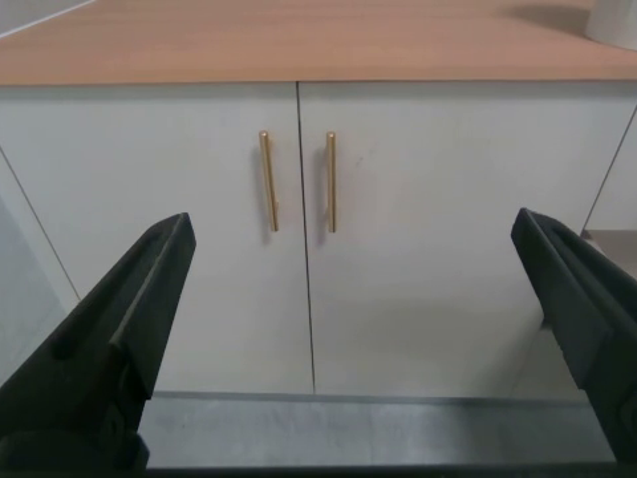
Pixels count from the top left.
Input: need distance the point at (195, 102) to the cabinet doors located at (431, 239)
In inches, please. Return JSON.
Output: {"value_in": 13.2}
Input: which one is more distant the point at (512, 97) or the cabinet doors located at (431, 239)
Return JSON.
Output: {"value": "cabinet doors located at (431, 239)"}
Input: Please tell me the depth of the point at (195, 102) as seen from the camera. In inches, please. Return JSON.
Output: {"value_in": 18.3}
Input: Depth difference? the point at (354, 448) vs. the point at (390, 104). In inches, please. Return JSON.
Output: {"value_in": 16.1}
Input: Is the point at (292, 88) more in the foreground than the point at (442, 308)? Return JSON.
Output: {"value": true}
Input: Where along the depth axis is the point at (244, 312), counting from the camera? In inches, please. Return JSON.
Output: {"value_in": 27.0}
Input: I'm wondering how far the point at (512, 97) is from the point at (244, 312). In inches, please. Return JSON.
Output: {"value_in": 18.7}
